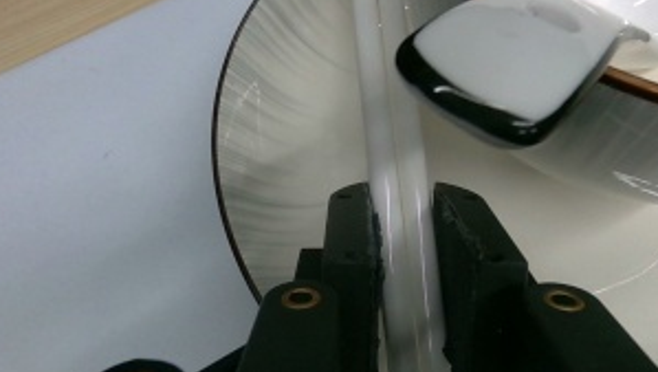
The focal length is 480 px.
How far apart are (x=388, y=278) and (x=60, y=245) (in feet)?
0.35

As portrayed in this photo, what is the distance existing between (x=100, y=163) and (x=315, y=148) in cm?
7.1

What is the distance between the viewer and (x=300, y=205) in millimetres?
127

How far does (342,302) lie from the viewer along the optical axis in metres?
0.07

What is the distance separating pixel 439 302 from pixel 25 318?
0.12m

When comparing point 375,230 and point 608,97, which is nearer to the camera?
point 608,97

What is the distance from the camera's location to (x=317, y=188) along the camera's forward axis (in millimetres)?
132

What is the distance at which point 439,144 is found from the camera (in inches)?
5.42

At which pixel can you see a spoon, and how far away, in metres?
[544, 58], 0.048 metres

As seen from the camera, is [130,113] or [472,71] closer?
[472,71]

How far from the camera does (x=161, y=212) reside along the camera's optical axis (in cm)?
14.6

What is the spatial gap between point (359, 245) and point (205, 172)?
87mm

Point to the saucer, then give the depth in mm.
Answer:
(291, 139), 135 mm

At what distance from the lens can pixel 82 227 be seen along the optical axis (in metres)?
0.15

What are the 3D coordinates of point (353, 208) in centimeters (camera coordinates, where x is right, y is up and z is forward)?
(0.5, -0.4, 8.8)

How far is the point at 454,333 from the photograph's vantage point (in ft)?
0.26

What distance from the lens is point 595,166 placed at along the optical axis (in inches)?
3.21

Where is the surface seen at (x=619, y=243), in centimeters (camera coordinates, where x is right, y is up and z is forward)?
(7.6, -1.5, 11.9)

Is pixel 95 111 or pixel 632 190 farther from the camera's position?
pixel 95 111
